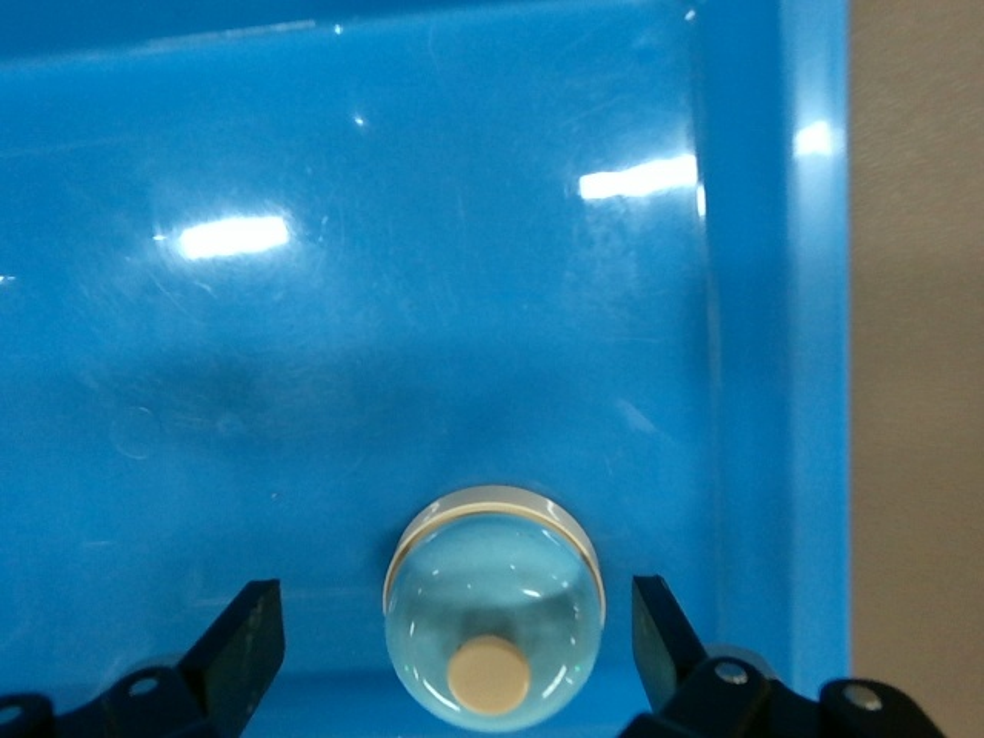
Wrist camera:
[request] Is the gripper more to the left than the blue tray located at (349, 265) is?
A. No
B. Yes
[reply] A
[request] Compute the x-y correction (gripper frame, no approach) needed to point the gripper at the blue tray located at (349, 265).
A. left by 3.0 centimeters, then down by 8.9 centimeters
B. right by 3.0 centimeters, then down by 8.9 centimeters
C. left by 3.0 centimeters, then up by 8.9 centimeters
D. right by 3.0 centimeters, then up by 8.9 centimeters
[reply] C
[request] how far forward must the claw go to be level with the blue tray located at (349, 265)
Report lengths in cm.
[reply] 1.4 centimeters
